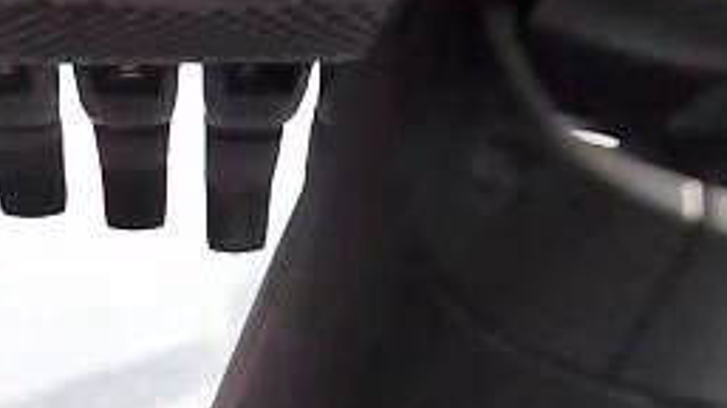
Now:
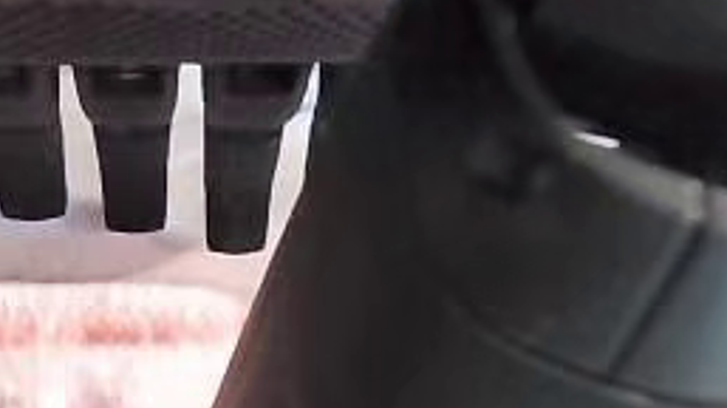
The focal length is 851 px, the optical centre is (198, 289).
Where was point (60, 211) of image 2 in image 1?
on the gripper
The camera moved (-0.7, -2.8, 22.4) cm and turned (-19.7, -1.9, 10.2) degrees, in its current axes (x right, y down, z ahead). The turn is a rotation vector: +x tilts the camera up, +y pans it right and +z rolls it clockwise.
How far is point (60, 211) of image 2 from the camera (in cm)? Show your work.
Match in image 1: it moves with the camera, so can't triangulate
Depth ≈ 5.8 cm
